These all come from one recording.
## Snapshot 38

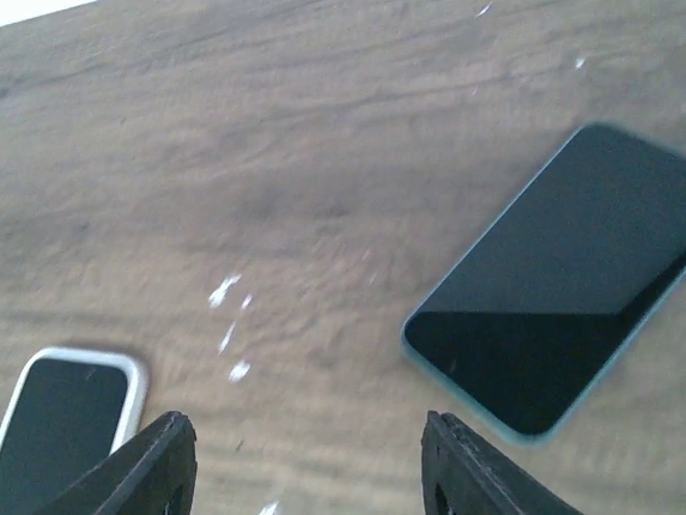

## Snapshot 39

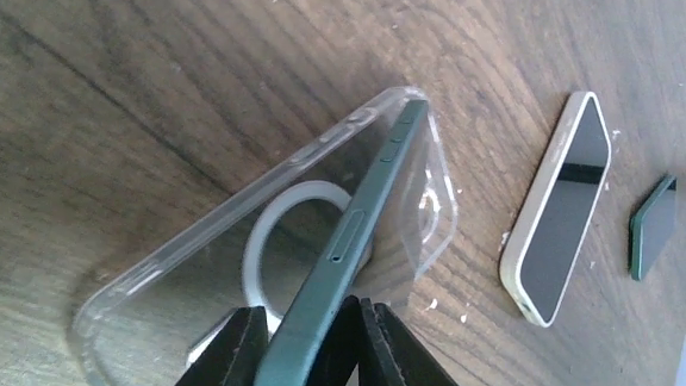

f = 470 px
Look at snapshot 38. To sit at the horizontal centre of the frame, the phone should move left.
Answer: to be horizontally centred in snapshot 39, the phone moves left.
